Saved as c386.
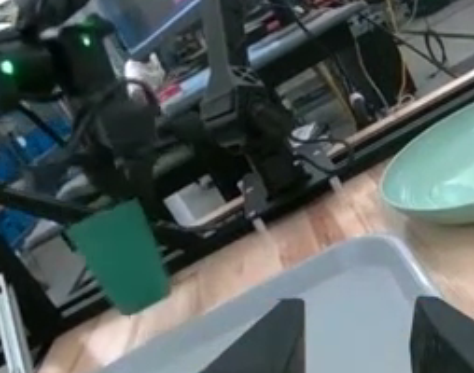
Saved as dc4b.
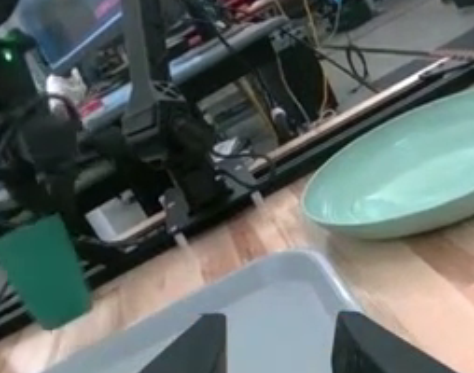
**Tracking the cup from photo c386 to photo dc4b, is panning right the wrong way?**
yes

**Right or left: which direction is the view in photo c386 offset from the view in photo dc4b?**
left

